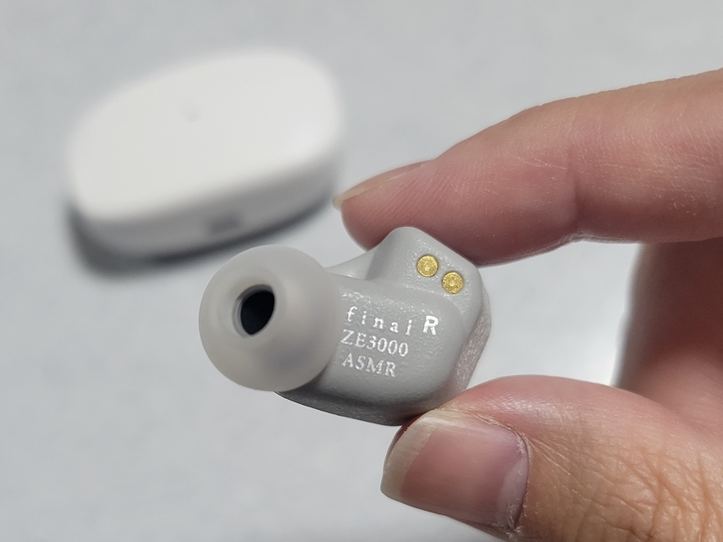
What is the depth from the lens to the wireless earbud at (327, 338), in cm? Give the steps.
Edge pixels: (198, 325), (490, 325)
True span parallel to the image plane: about 2.8 cm
Apparent span = 490 - 198 = 292 px
Focal length: about 760 px
Distance from the camera = focal length * true span / apparent span = 760 * 2.8 / 292 = 7.3 cm
